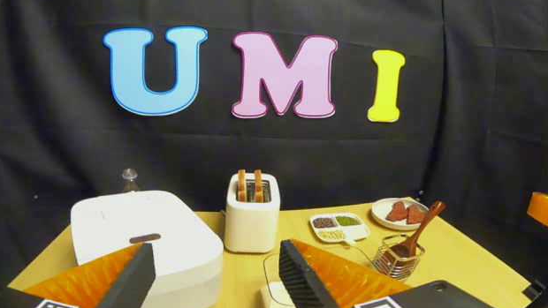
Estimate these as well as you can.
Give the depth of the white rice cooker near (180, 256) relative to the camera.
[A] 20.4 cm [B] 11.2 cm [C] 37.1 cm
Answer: C
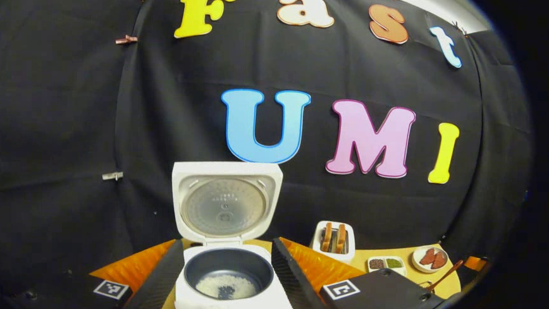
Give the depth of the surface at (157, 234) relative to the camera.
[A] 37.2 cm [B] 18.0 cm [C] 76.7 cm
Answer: C
